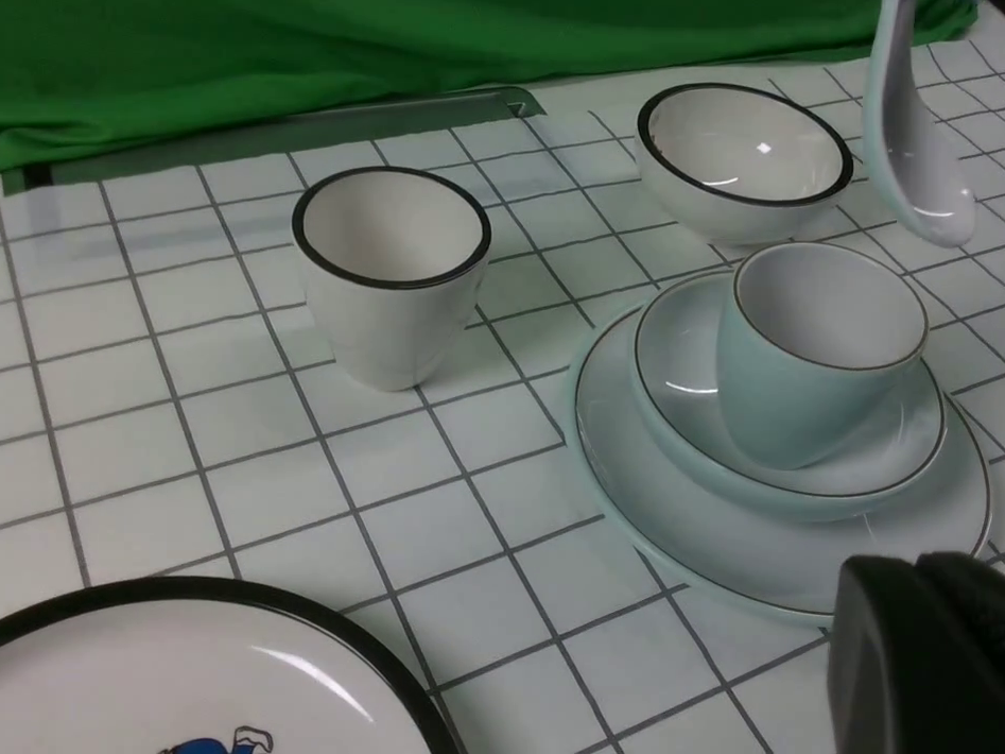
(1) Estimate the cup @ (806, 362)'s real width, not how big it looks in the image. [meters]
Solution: 0.092
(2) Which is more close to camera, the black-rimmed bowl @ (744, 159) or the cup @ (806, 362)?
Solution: cup
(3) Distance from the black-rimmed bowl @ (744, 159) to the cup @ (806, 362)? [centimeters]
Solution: 22.3
